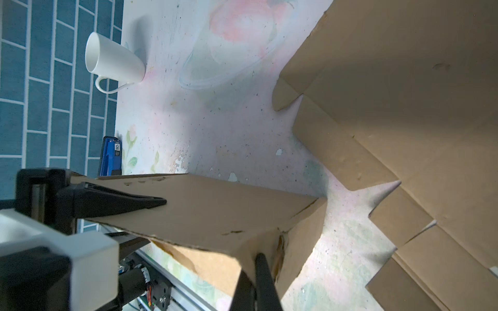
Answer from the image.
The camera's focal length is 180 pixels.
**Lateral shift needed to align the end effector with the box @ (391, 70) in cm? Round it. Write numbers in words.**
right seventeen centimetres

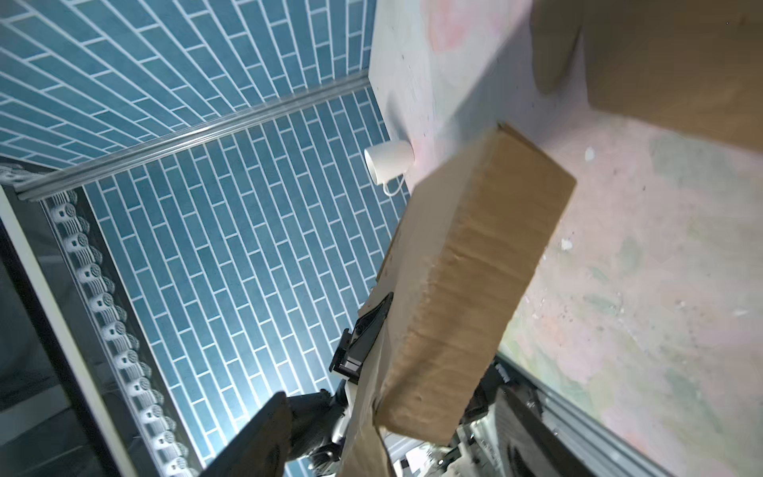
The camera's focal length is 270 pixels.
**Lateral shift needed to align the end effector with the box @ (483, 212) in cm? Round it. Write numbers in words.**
right five centimetres

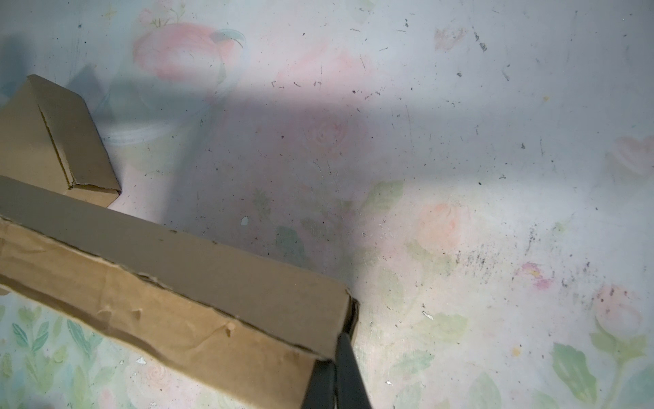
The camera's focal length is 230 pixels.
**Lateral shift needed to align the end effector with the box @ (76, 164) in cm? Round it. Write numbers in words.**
left thirty-two centimetres

